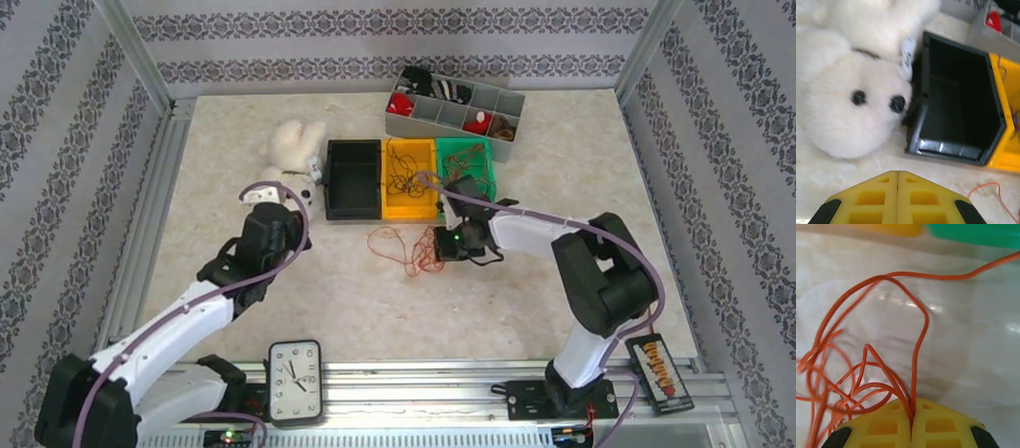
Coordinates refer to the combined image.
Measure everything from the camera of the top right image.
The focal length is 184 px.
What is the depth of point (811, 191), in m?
0.204
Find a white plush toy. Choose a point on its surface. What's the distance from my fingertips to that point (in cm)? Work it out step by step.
Where the fingertips would meet: at (897, 180), depth ≈ 9.4 cm
White plush toy: at (857, 93), depth ≈ 16.8 cm
Ahead = object depth - fingertip depth = 16.8 - 9.4 = 7.4 cm
Right of the fingertips ≈ -3.6 cm
Down from the fingertips ≈ -5.2 cm
Total distance = √(ahead² + right² + down²) = √(7.4² + (-3.6)² + (-5.2)²) = 9.7 cm
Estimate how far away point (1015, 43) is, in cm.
35.0
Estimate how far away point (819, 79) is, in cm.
16.9
